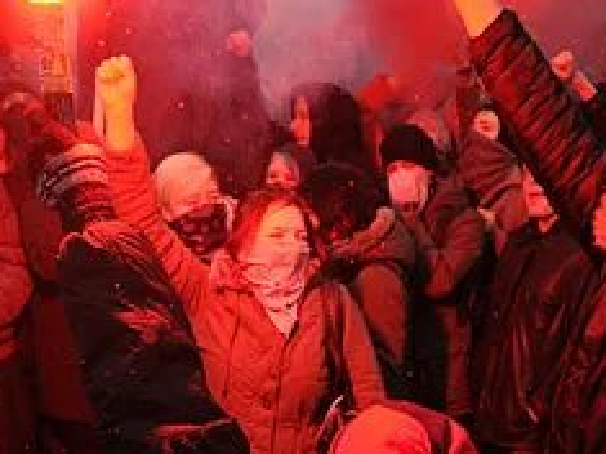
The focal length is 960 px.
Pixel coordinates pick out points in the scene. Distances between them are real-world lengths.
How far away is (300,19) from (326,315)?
9.85 m

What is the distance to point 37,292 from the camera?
16.0 ft

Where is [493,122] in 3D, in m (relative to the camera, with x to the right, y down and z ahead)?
(1.13, -0.62, 5.60)

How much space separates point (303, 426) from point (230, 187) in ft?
15.4

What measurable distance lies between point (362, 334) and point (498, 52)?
1269 millimetres

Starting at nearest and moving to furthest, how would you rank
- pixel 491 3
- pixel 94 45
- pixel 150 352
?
pixel 150 352 < pixel 491 3 < pixel 94 45

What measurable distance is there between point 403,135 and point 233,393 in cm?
265

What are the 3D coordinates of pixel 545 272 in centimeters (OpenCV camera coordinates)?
(102, 19, 393)

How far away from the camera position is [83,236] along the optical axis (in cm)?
248

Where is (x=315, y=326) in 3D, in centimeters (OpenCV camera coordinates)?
(5, 37, 358)

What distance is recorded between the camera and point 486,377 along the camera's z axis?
171 inches

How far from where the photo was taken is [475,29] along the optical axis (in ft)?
9.87

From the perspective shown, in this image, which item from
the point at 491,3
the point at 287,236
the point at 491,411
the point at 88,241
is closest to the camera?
the point at 88,241

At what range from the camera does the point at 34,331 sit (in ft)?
15.9

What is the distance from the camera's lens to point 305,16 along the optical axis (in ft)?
43.3

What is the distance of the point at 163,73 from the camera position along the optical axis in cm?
896

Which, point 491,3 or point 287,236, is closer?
point 491,3

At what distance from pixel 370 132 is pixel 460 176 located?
3310 mm

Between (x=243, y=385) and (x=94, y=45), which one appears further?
(x=94, y=45)

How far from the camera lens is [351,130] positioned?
811cm

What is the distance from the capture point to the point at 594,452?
108 inches

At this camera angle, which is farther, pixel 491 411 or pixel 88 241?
pixel 491 411

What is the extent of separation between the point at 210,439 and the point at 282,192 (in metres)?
1.83
